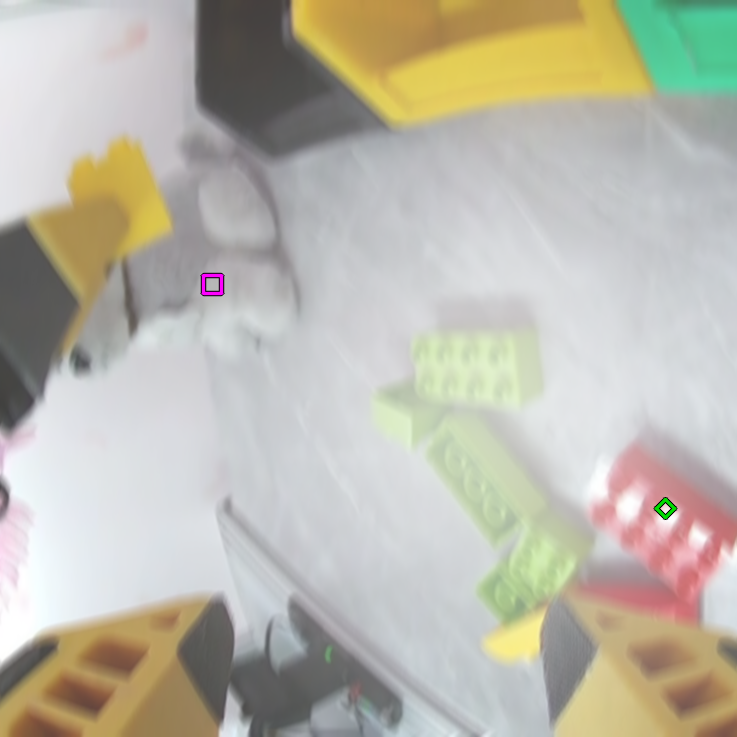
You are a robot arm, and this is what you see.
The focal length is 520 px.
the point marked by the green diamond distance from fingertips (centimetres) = 13
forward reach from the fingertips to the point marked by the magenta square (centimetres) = 27
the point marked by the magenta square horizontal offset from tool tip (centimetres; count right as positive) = -12
